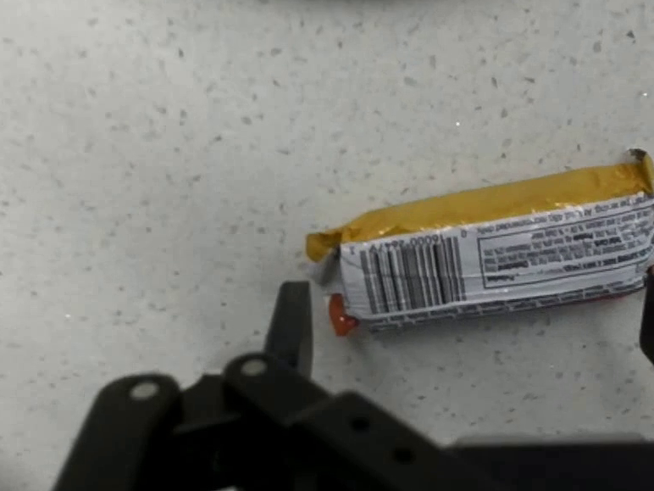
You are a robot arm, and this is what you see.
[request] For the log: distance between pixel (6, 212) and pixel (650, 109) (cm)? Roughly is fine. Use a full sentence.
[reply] The vector from pixel (6, 212) to pixel (650, 109) has a length of 23 cm.
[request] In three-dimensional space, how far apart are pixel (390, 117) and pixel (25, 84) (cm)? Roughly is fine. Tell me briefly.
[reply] The estimated distance from pixel (25, 84) to pixel (390, 117) is 12 cm.
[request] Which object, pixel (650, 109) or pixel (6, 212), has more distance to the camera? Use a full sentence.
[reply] Looking at pixel (650, 109) and pixel (6, 212), the one further back is pixel (6, 212).
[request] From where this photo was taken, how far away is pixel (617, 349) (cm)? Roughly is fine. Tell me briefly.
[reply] Pixel (617, 349) has a depth from the camera of 24 cm.
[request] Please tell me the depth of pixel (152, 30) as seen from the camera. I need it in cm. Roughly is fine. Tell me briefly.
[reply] From the lens, pixel (152, 30) is about 20 cm away.
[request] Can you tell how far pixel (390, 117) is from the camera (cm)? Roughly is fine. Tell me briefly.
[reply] Along the camera's viewing axis, pixel (390, 117) is 21 cm out.
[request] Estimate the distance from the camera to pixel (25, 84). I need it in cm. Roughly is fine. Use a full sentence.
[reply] The distance between the camera and pixel (25, 84) comes out to 21 cm.
